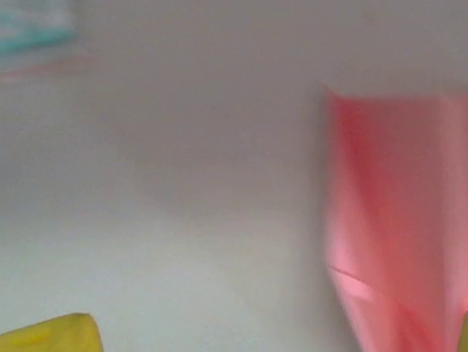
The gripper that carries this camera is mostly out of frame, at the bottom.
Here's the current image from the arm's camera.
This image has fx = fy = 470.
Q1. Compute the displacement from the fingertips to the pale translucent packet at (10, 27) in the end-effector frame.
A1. Left 14.8 cm, up 2.7 cm, forward 19.6 cm

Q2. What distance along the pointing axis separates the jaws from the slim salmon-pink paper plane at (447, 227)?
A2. About 13.1 cm

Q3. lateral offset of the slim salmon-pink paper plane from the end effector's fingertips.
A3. Right 8.6 cm

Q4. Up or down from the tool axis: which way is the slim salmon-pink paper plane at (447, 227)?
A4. Down

